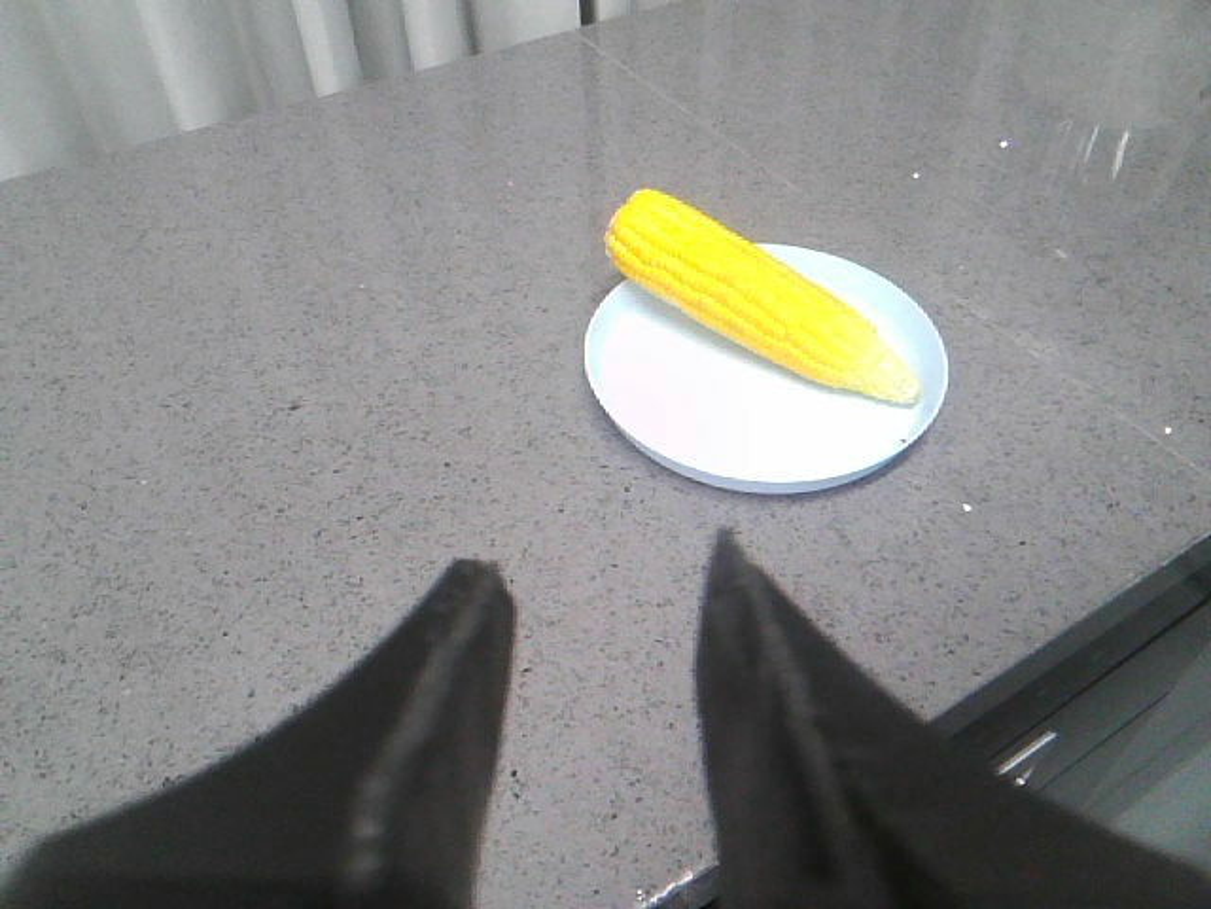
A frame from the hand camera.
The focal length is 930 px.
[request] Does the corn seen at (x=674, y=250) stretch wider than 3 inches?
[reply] no
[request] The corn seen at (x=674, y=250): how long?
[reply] About 7.0 inches, I think.
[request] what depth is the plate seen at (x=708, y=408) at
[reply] 18.3 inches or so.
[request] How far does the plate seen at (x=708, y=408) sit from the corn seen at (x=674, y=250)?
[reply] 3.3 inches or so.
